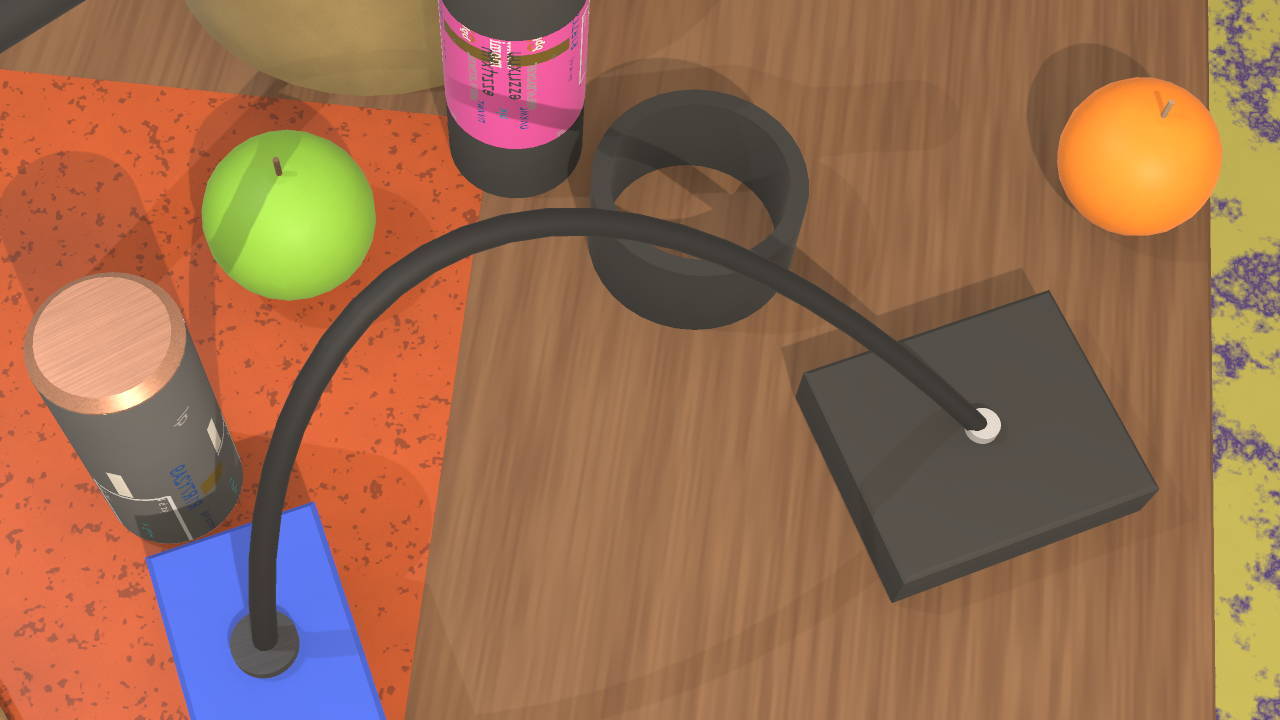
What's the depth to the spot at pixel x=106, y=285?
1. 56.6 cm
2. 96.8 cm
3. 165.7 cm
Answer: 1. 56.6 cm
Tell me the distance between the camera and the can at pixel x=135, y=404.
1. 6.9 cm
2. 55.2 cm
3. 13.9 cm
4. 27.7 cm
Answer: 2. 55.2 cm
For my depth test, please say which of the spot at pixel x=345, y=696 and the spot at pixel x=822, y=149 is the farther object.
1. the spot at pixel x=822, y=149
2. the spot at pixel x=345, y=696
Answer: 1. the spot at pixel x=822, y=149
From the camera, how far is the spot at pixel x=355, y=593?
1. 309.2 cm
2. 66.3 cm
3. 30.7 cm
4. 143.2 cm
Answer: 2. 66.3 cm
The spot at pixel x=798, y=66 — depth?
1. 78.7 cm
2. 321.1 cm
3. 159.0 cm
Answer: 1. 78.7 cm
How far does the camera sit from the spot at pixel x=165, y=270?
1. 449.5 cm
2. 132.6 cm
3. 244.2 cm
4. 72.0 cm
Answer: 4. 72.0 cm
